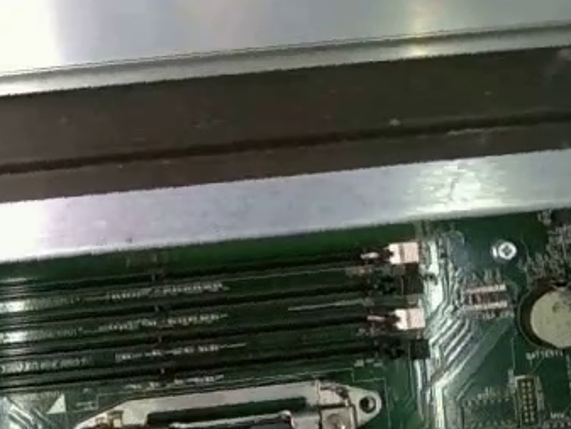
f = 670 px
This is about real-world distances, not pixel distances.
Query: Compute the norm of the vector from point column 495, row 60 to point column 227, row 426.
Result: 166 millimetres
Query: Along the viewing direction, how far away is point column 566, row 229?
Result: 243 millimetres
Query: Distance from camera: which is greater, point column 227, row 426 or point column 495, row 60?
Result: point column 227, row 426
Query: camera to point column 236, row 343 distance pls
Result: 220 millimetres
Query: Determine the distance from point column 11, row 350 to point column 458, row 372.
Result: 149 millimetres
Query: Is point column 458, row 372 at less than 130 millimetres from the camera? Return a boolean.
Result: false
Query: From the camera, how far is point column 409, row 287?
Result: 214 millimetres
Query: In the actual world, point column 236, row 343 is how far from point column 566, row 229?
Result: 120 millimetres
